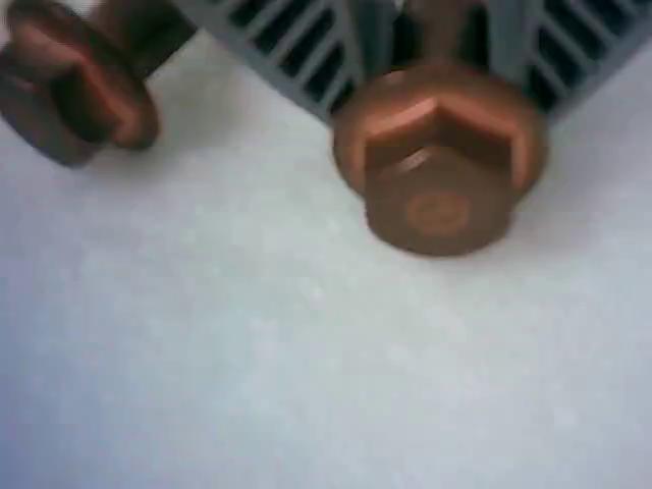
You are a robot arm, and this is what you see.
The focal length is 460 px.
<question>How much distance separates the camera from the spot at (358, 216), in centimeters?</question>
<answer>Roughly 13.3 cm.</answer>
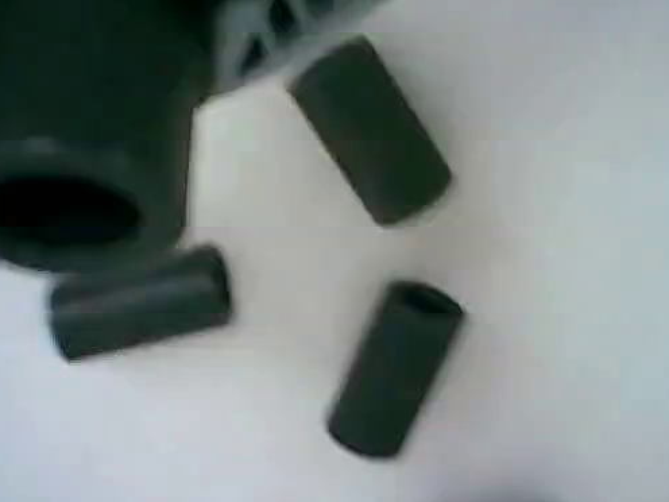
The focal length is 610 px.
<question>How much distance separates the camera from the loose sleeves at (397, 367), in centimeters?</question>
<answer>Roughly 24.9 cm.</answer>
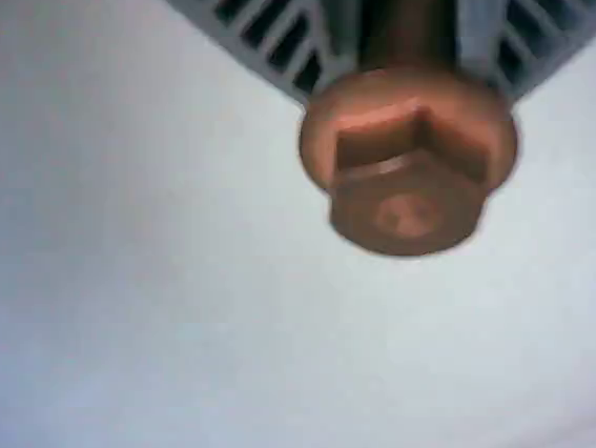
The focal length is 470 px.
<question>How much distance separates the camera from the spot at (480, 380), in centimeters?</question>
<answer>Roughly 30.2 cm.</answer>
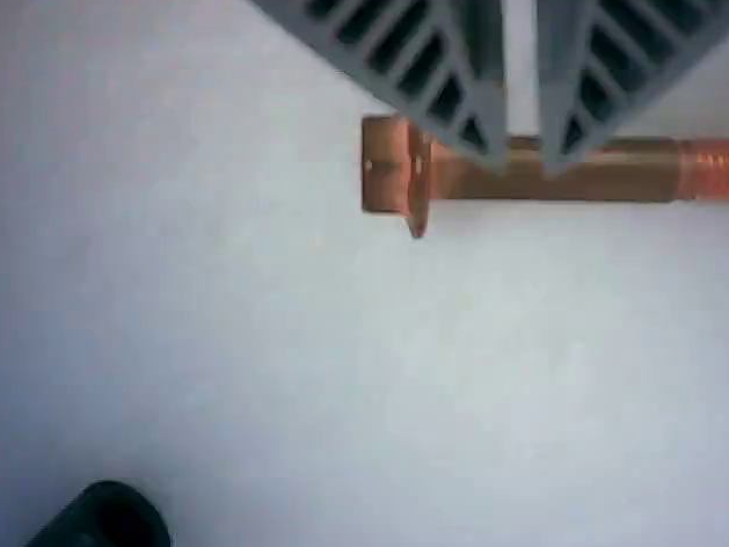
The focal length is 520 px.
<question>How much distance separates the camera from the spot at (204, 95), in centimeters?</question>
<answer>Roughly 22.6 cm.</answer>
